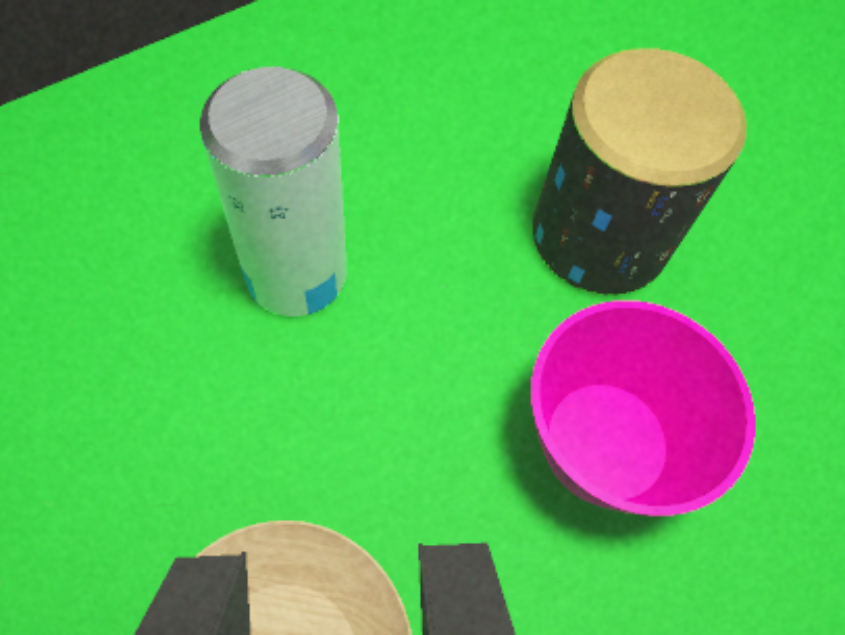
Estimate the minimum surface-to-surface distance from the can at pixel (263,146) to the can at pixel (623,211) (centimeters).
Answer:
Approx. 10.1 cm.
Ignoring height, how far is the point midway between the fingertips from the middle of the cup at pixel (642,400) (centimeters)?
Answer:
Approx. 14.6 cm.
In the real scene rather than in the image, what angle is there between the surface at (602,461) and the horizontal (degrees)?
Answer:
Approx. 0°.
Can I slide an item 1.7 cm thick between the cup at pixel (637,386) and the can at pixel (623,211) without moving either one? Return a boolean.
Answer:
True
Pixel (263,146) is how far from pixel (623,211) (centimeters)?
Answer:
Approx. 15.9 cm.
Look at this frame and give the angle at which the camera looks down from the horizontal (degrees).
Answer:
Approx. 65°.
